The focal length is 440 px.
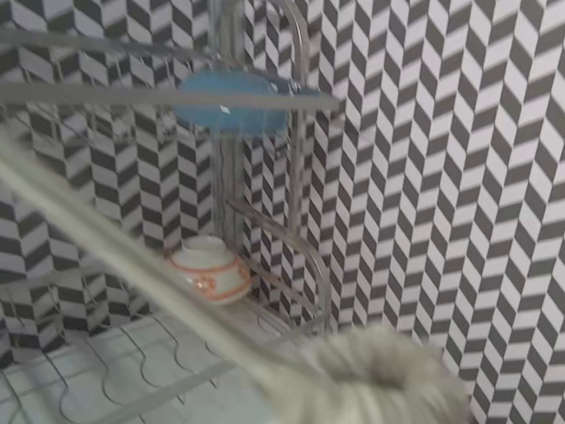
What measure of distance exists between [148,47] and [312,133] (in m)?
0.21

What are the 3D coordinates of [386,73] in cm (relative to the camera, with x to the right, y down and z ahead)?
(11.3, -14.0, 47.2)

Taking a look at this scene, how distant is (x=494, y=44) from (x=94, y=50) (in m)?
0.45

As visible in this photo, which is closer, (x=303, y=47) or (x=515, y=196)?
(x=515, y=196)

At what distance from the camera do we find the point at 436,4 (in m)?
0.41

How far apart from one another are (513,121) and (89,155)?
50.7 cm

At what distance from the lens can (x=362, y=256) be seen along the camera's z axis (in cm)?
55.5

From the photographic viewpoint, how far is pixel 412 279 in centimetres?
49.7

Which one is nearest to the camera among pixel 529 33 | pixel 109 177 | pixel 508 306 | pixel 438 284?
pixel 529 33

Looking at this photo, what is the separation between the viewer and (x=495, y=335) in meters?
0.42

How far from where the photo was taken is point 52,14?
0.58 metres

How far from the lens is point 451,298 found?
456 mm

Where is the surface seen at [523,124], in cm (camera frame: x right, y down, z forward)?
(21.5, -7.5, 35.7)

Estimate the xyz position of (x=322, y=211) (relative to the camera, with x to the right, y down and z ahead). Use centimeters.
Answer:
(5.7, 0.0, 60.5)

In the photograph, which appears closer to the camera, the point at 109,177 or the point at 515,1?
the point at 515,1

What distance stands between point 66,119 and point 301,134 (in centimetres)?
26.2

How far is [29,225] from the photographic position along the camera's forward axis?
2.073 feet

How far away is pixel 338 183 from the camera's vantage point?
568 mm

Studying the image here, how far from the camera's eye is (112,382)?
0.60 metres

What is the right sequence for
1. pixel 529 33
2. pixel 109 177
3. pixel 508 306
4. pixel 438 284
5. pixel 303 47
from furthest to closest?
pixel 109 177 > pixel 303 47 > pixel 438 284 > pixel 508 306 > pixel 529 33

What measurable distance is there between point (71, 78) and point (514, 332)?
1.834ft

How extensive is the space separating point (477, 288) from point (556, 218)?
0.370 ft

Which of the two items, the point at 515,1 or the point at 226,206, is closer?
the point at 515,1
